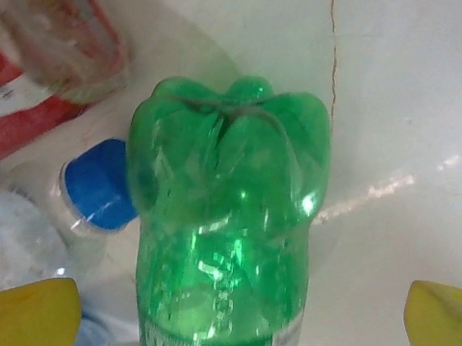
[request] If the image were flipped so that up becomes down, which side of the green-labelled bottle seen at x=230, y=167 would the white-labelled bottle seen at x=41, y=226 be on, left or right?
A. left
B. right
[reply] A. left
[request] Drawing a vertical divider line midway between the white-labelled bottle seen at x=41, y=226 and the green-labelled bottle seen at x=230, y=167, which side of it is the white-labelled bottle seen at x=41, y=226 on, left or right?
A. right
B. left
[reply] B. left
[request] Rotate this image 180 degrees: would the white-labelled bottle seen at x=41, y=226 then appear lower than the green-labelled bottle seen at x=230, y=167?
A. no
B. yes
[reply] A. no
